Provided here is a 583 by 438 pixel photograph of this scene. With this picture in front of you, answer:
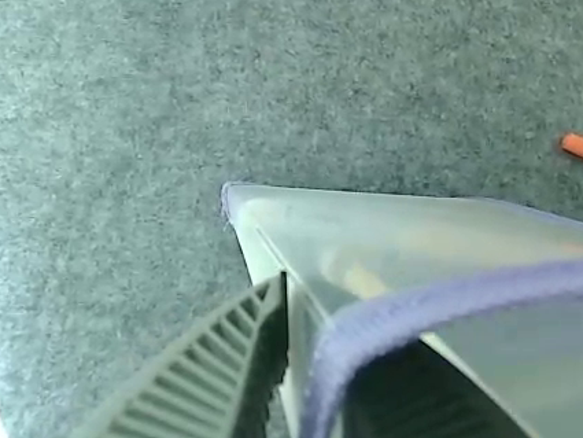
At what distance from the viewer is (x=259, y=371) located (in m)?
0.104

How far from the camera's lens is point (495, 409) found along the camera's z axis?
89 millimetres

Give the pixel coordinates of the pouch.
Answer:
[451, 238]

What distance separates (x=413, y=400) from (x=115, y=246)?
0.714 ft

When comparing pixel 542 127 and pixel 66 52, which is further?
pixel 542 127

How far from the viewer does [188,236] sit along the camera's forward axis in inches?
11.45

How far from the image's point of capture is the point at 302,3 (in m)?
0.316

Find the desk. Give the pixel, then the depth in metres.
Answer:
(314, 24), 0.315 metres

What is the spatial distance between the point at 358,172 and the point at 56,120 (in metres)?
0.143

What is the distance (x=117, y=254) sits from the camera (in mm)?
286

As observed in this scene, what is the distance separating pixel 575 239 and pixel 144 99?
0.733 ft

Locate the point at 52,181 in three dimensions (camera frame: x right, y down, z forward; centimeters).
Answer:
(-10.6, -1.7, 28.6)

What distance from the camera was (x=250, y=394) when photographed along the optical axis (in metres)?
0.095

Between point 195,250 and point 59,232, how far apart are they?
5.9 cm

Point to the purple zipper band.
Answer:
(535, 294)

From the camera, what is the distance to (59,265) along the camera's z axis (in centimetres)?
28.2

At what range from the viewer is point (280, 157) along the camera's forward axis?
0.302 metres

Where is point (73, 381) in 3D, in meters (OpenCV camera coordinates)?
(-0.092, 0.068, 0.276)

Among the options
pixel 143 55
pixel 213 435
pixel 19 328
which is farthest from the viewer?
pixel 143 55

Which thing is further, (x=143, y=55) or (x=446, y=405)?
(x=143, y=55)
